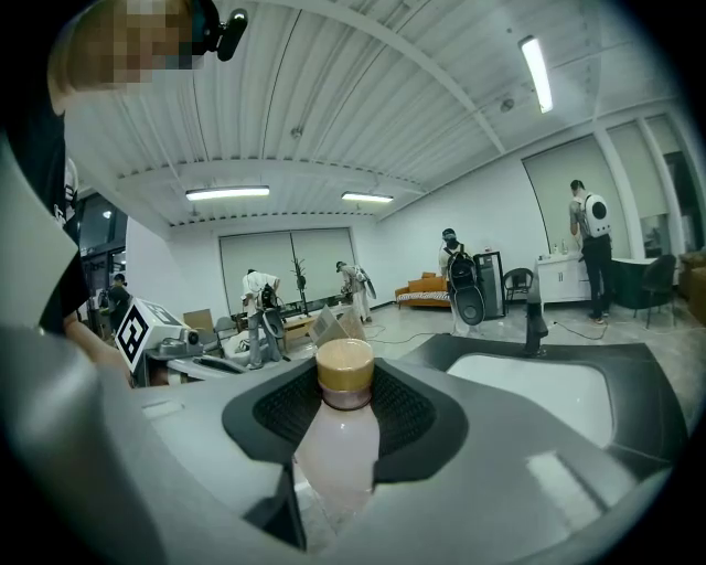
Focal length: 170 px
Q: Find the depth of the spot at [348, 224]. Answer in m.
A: Looks like 4.704 m.
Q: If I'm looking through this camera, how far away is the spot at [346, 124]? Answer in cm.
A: That's 155.1 cm.
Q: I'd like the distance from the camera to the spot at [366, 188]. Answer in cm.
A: About 328.9 cm.
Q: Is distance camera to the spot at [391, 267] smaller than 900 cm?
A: Yes.
